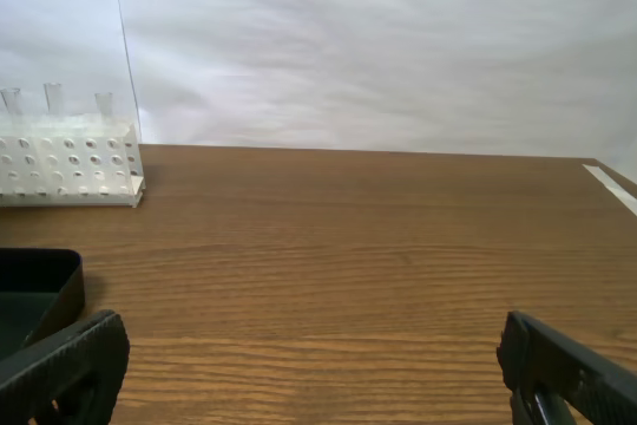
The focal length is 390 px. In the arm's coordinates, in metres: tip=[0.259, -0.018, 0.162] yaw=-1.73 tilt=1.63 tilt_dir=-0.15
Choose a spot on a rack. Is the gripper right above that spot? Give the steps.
Rack: at (48, 172)
Spot straight below the gripper: below the picture
Offset right in the picture ≈ -0.304 m
Offset up in the picture ≈ 0.290 m
Picture right, in the arm's axes = (cos(yaw), sin(yaw)) = (cos(-1.73), sin(-1.73)) = (-0.159, -0.987)
Picture up, in the arm's axes = (-sin(yaw), cos(yaw)) = (0.987, -0.159)
Move = offset right × picture right + offset up × picture up = -0.304 × (-0.159, -0.987) + 0.290 × (0.987, -0.159) = (0.335, 0.254) m
Target = tip + move = (0.259, -0.018) + (0.335, 0.254) = (0.594, 0.236) m
Distance to move = √(0.335² + 0.254²) = 0.420 m
Lined up (within 0.02 m)? 0.420 ≥ 0.02, so no
